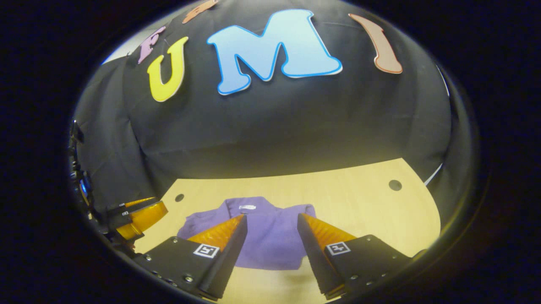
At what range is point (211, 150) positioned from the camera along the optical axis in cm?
48.8

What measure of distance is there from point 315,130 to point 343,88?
0.17 m

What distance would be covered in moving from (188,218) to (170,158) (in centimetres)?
38.3

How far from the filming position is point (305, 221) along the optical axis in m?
0.13

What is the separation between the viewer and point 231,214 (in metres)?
0.38

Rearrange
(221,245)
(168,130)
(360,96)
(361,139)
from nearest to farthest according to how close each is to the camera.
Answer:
(221,245) → (360,96) → (361,139) → (168,130)

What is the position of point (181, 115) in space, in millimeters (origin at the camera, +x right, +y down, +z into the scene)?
(-334, -171, 409)

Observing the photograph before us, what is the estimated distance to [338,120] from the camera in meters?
0.36

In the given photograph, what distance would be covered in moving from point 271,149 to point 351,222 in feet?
1.17

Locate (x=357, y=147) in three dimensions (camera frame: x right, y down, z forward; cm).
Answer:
(30.4, -3.1, 41.0)

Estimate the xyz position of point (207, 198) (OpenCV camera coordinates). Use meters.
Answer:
(-0.249, 0.191, 0.469)

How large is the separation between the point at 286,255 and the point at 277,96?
0.45 metres

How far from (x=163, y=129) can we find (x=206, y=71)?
371mm

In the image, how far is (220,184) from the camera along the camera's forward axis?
53.8 cm

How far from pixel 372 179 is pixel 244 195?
0.46 metres

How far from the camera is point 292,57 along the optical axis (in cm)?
26.3

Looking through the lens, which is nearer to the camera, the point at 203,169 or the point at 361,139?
the point at 361,139

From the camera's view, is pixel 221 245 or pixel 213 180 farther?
pixel 213 180

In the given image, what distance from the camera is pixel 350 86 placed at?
0.961 ft

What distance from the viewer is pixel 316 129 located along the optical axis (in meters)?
0.39

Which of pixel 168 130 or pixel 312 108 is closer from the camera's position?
pixel 312 108

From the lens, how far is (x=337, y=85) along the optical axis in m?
0.30

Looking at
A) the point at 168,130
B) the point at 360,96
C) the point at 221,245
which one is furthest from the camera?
the point at 168,130
